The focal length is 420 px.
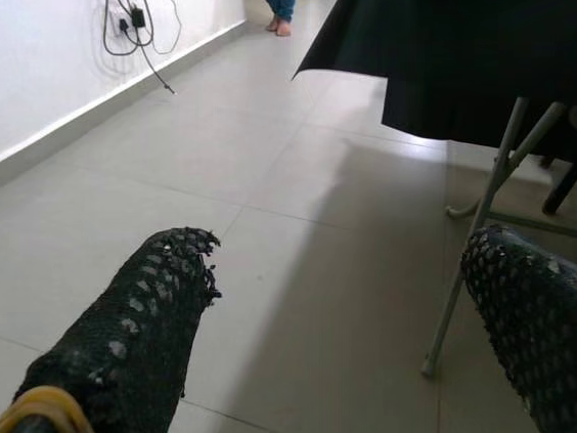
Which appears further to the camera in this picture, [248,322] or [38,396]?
[248,322]

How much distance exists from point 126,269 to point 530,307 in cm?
7.5

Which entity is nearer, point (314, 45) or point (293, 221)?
point (314, 45)

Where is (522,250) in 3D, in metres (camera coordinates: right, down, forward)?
(0.046, 0.007, 0.081)

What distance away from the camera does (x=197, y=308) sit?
0.298 feet

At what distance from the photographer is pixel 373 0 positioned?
0.279 metres

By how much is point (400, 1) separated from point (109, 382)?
289 mm

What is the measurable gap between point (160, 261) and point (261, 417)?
2.529 ft

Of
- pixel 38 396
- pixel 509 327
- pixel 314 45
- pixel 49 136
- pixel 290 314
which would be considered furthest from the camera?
pixel 49 136

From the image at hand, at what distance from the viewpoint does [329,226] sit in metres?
1.154

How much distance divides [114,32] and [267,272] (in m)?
1.126

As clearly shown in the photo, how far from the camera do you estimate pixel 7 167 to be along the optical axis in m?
1.276

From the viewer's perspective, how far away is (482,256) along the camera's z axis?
0.297 feet

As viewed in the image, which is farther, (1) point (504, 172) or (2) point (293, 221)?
(2) point (293, 221)

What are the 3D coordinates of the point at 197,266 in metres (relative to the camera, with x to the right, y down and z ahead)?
(-0.020, 0.011, 0.093)

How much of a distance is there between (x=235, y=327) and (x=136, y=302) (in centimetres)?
86.8

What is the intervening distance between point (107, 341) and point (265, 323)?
87.6cm

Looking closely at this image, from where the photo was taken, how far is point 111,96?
62.95 inches

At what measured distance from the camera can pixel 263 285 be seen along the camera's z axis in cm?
99.0

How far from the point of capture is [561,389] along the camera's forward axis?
6.7 cm

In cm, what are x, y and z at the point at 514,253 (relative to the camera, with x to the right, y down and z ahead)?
(4.5, 0.7, 8.2)

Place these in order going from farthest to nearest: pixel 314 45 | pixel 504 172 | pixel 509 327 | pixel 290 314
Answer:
pixel 290 314 → pixel 504 172 → pixel 314 45 → pixel 509 327

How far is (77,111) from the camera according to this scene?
148.2 cm
